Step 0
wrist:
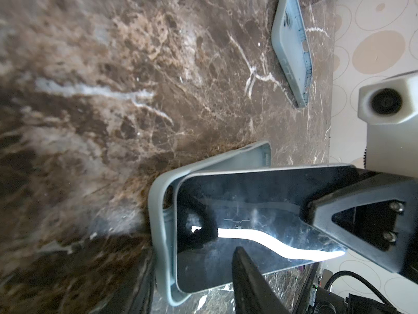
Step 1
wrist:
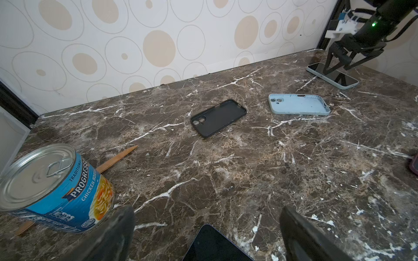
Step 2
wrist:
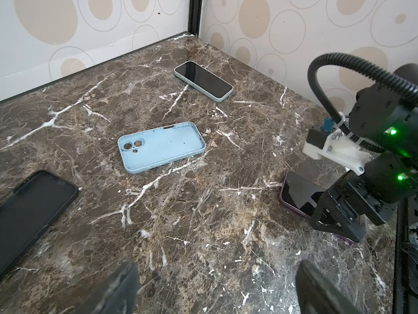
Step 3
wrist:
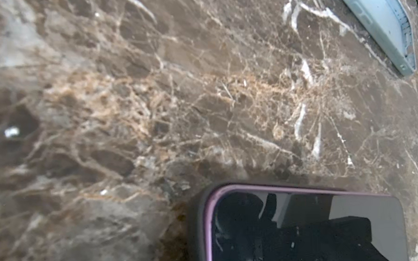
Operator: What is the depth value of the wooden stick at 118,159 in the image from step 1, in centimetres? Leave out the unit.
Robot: 31.9
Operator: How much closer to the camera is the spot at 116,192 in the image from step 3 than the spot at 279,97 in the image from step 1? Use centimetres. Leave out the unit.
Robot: 34.4
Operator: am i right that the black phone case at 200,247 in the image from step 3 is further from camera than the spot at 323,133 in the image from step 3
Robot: no
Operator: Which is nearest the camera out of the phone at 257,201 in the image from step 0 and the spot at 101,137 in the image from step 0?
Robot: spot at 101,137 in the image from step 0
